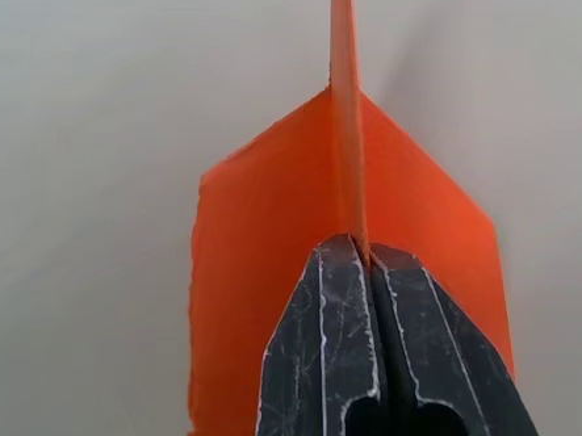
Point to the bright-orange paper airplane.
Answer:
[285, 209]

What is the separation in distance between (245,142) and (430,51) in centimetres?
7.3

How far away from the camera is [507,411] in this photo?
5.9 cm

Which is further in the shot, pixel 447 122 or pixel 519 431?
pixel 447 122

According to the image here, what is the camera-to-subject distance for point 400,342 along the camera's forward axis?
2.54 inches

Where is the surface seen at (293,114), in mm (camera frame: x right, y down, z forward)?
(1, -33, 164)

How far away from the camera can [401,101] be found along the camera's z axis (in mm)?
168

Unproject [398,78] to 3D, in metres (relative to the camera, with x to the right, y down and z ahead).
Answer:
(0.037, -0.048, 0.172)

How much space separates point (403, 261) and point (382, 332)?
16 mm

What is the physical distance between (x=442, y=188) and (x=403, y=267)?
7.9 centimetres

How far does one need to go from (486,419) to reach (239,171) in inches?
4.35

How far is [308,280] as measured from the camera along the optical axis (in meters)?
0.08

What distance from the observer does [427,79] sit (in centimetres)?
17.1

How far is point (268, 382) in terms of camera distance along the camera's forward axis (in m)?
0.06

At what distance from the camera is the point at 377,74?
173 millimetres

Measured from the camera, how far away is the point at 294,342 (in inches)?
2.63

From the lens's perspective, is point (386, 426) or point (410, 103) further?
point (410, 103)
